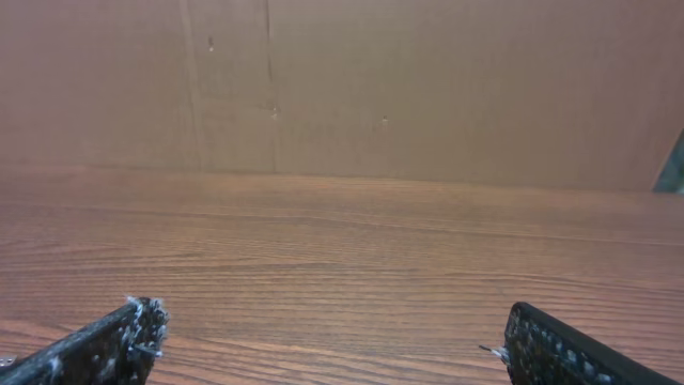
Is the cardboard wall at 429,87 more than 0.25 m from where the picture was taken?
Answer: Yep
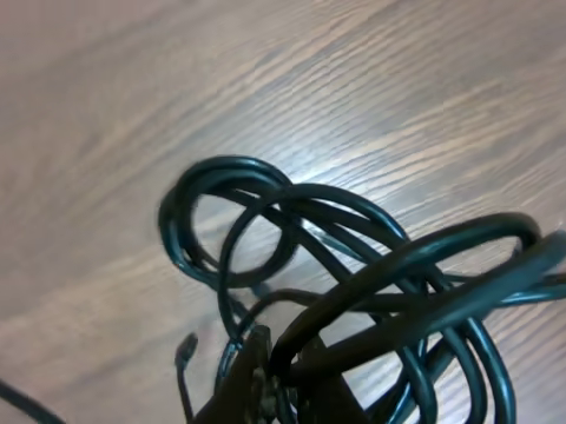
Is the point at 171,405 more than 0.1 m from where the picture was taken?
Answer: Yep
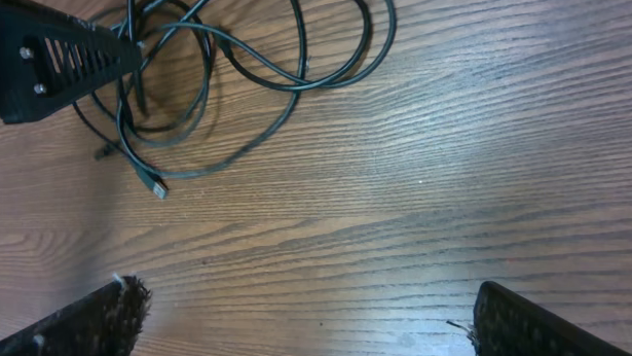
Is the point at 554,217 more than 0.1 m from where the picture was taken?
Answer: Yep
